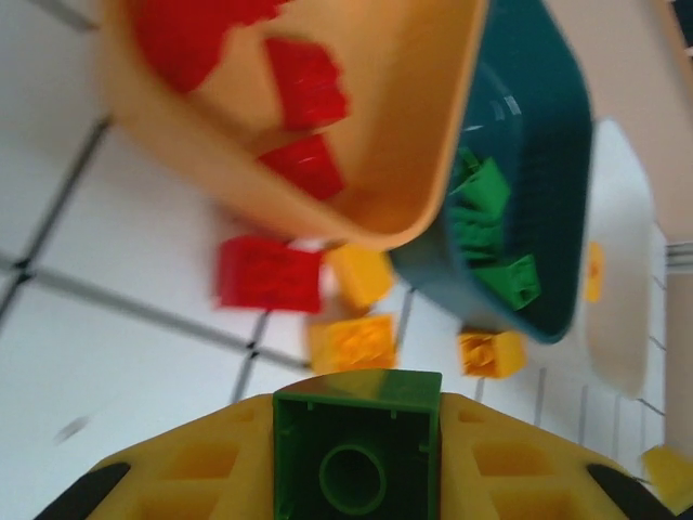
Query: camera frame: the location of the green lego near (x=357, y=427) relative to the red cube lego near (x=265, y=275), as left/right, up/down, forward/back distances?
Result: Right: 3.8 centimetres, down: 2.3 centimetres, back: 11.9 centimetres
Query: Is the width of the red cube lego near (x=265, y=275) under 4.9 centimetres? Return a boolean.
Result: True
